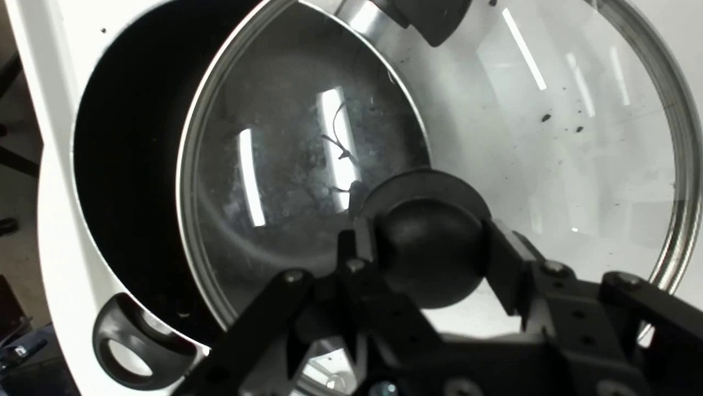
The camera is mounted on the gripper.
What is the depth value of the spot at (685, 33)?
[a] 10.6 inches [b] 48.8 inches [c] 22.8 inches [d] 104.6 inches
a
Check: the dark knob @ (431, 253) nearer than 8 inches to camera?
[a] Yes [b] No
a
Let me know whether the spot at (658, 65) is farther from the camera than 3 inches.
[a] No [b] Yes
b
What's the z-distance of the spot at (601, 221) from the camera?
[a] 1.6 inches [b] 12.5 inches [c] 6.4 inches [d] 3.2 inches
b
What's the as-the-crow-flies distance from the dark knob @ (431, 253) to the spot at (218, 44)?
[a] 9.7 inches [b] 2.1 inches [c] 0.9 inches [d] 4.5 inches
a
